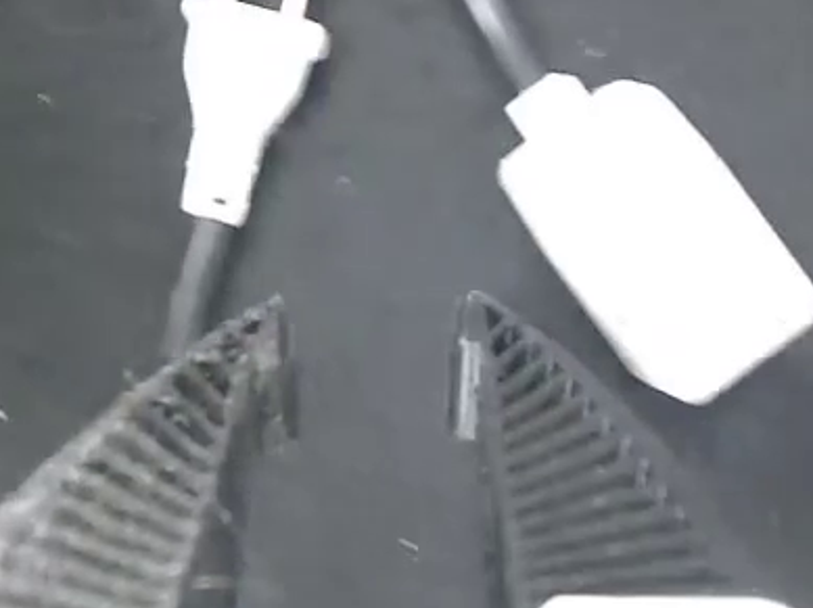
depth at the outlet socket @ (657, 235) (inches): 6.0
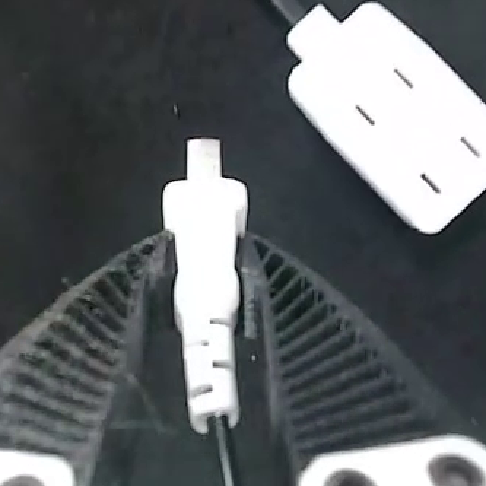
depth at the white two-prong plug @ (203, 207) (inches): 5.0
